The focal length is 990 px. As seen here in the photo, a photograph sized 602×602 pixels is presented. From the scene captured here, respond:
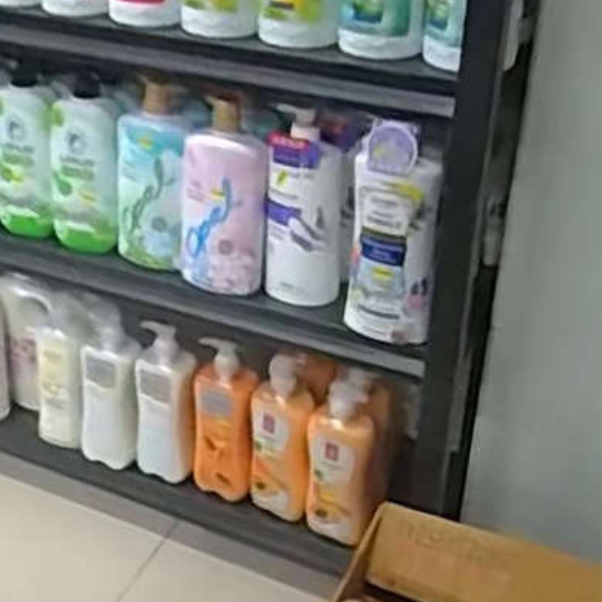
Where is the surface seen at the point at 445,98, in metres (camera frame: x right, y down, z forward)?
(0.146, -0.207, 1.008)

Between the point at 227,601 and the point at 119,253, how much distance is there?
535 millimetres

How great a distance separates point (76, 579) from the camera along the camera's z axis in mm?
1480

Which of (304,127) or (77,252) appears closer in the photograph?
(304,127)

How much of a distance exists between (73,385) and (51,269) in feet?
0.646

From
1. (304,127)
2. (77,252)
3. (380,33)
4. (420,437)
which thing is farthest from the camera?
(420,437)

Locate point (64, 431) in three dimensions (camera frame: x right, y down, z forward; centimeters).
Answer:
(-36.6, 20.1, 151.2)

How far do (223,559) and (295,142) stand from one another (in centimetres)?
67.3

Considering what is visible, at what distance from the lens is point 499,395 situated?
1.470 meters

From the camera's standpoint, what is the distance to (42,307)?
1.493 metres

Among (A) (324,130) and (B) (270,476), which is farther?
(B) (270,476)

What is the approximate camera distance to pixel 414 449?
1524mm

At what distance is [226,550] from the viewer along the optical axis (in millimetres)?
1491

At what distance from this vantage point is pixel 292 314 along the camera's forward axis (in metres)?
1.235

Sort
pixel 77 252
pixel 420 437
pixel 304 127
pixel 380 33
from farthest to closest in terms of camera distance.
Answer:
pixel 420 437 > pixel 77 252 > pixel 304 127 > pixel 380 33

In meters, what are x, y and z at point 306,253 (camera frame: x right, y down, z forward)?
(0.006, -0.058, 1.214)

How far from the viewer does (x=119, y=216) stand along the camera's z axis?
1.290 metres

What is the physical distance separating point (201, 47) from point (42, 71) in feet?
0.973

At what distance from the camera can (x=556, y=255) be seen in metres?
1.373

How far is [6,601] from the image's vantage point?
145.8 centimetres

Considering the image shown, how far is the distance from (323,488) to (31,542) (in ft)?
1.654

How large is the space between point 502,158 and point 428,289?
23.5cm

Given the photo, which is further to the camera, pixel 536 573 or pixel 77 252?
pixel 77 252
